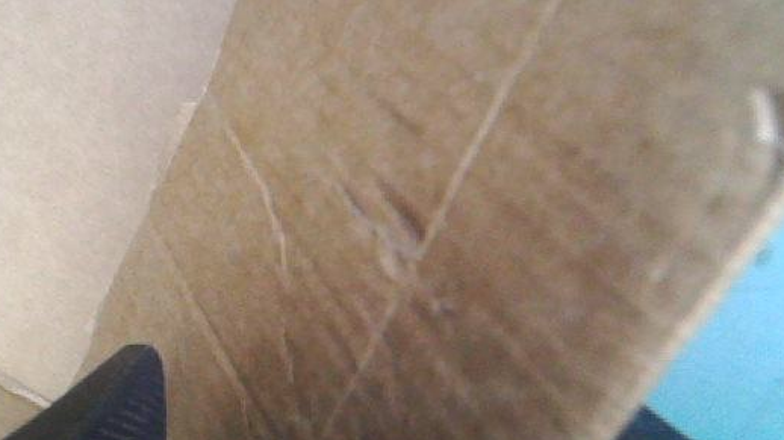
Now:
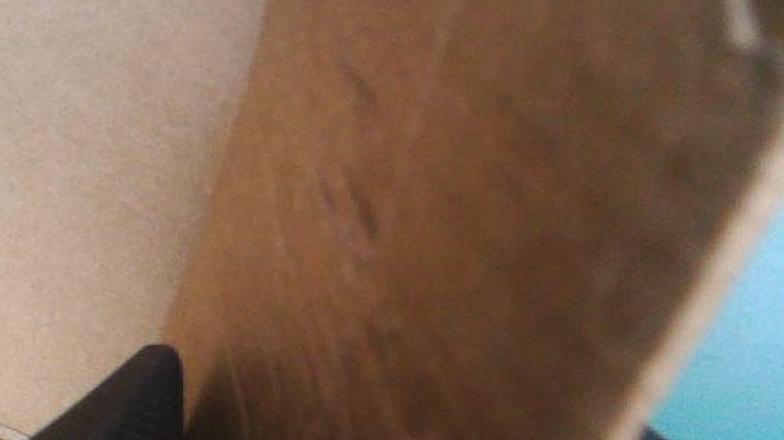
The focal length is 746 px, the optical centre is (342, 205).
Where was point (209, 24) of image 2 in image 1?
[192, 8]
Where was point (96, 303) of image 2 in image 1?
[77, 251]
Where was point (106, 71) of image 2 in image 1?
[100, 44]
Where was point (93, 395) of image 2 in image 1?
on the gripper
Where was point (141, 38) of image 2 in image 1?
[132, 16]
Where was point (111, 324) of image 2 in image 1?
[89, 271]
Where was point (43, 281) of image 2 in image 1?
[33, 228]
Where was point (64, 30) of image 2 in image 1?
[67, 6]
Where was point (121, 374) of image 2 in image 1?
on the gripper
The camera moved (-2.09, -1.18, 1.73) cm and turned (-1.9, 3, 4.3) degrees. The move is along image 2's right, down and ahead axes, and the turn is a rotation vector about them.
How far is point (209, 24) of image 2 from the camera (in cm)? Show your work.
Same point in image 1: (192, 8)
Lens distortion: small
Without the rotation = (192, 8) rotated by (1.9, -3, -4.3) degrees = (134, -8)
Disparity in x = 134 − 209 = -75 px
Pixels from centre = 134 − 342 = -208 px
Depth = (focal length × move right − pixels from centre × move ahead) / disparity = (746 × (-2.09) − (-208) × 1.73) / (-75) = (-1559.14 − (-359.84)) / (-75) = -1199.3 / (-75) = 16.0 cm
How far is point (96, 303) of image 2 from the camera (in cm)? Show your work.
Same point in image 1: (77, 251)
Lens distortion: small
Without the rotation = (77, 251) rotated by (1.9, -3, -4.3) degrees = (36, 248)
Disparity in x = 36 − 96 = -60 px
Pixels from centre = 36 − 342 = -306 px
Depth = (focal length × move right − pixels from centre × move ahead) / disparity = (746 × (-2.09) − (-306) × 1.73) / (-60) = (-1559.14 − (-529.38)) / (-60) = -1029.76 / (-60) = 17.2 cm
